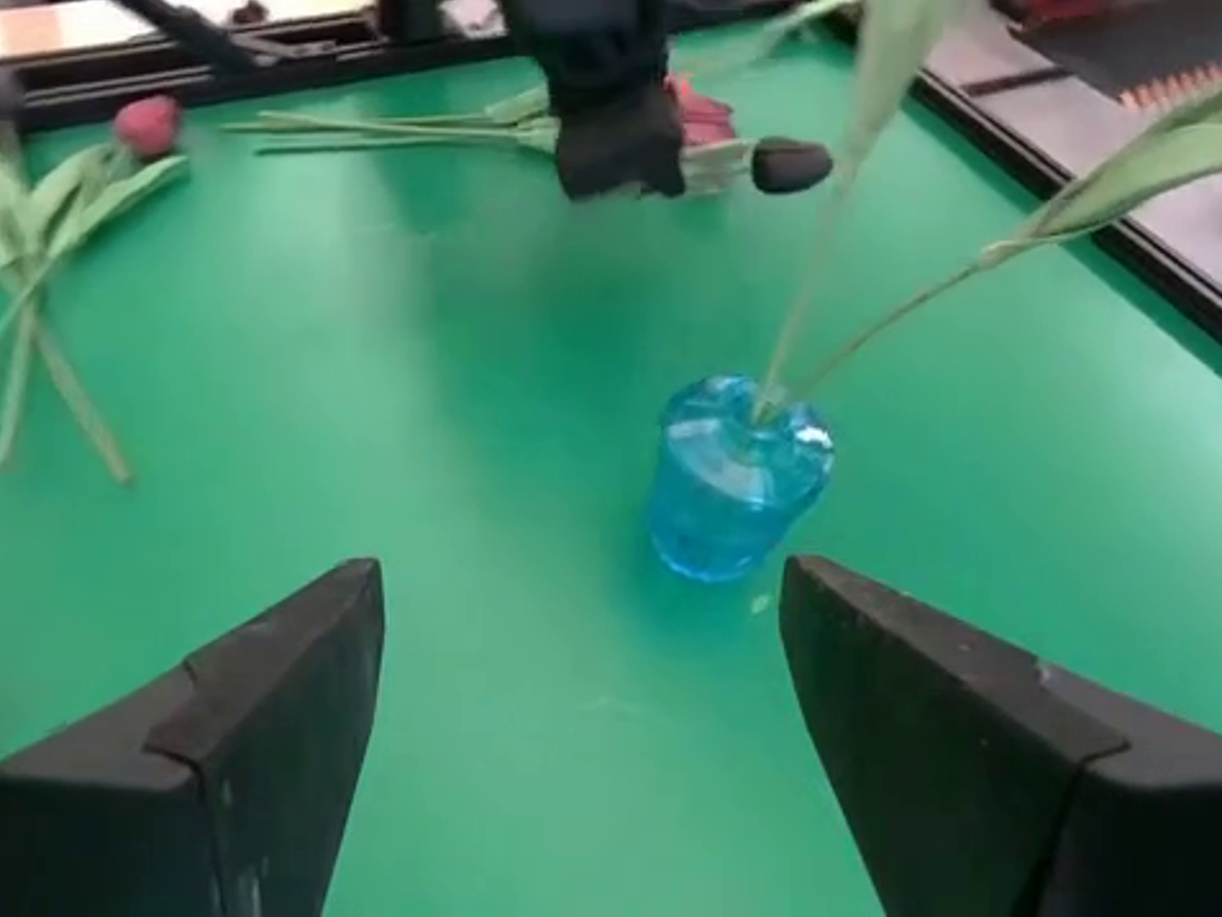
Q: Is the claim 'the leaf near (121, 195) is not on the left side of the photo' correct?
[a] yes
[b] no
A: [b] no
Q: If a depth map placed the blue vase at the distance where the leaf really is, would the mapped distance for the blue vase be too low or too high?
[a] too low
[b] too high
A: [b] too high
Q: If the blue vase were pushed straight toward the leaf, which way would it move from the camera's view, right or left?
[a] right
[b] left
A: [b] left
